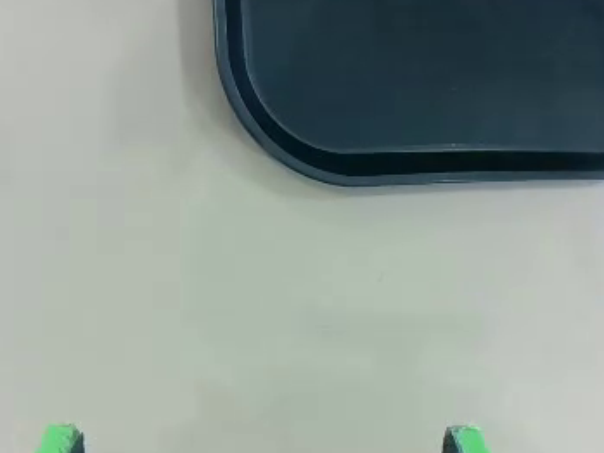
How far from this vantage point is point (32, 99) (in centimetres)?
23.7

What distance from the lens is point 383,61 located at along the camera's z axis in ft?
0.915

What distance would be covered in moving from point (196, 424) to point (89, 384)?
0.171 feet

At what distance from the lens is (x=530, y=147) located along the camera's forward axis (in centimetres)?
30.8

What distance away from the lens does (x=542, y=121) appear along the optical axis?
0.309 metres

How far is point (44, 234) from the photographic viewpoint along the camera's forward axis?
0.243 metres

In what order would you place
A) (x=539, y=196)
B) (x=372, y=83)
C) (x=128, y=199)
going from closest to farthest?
(x=128, y=199) < (x=372, y=83) < (x=539, y=196)

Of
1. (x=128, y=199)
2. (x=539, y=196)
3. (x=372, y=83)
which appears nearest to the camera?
(x=128, y=199)

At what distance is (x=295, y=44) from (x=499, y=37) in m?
0.108

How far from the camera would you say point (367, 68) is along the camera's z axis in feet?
0.908

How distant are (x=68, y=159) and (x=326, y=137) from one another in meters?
0.110

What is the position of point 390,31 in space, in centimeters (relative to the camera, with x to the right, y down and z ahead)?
(4.1, -9.0, 27.9)

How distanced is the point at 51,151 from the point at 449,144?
179 mm

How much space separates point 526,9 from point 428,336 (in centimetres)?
17.8

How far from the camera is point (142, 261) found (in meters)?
0.257

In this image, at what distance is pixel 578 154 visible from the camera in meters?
0.318

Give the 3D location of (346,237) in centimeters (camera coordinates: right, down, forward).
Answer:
(2.1, 0.5, 28.6)

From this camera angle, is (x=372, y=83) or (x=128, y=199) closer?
(x=128, y=199)

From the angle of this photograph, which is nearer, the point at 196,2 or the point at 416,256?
the point at 196,2

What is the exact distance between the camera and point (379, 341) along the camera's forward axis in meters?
0.296

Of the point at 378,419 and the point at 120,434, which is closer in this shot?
the point at 120,434

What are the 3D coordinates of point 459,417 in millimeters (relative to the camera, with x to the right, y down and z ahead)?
(85, 100, 315)

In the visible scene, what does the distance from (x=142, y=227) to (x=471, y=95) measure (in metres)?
0.167
